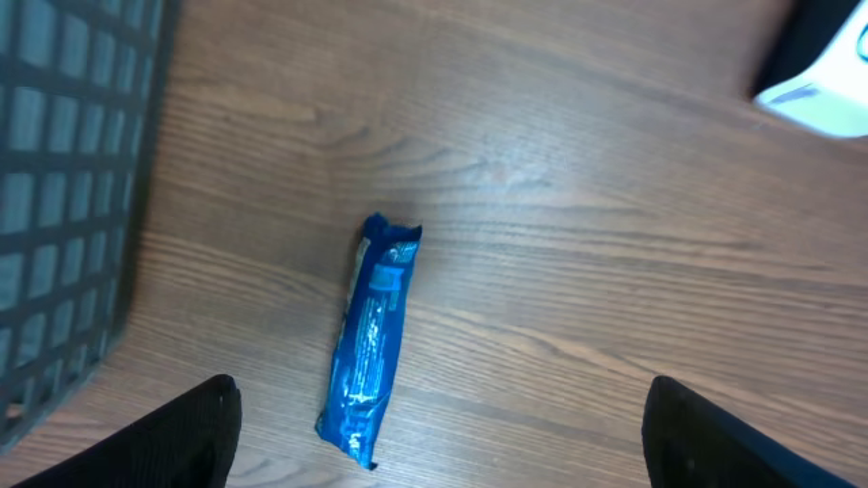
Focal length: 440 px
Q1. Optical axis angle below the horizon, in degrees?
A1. 81°

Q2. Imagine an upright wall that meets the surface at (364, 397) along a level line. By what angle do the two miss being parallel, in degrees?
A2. 83°

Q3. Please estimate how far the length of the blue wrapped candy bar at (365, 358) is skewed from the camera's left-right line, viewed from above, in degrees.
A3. 77°

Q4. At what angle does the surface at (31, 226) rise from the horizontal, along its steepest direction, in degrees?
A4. 84°

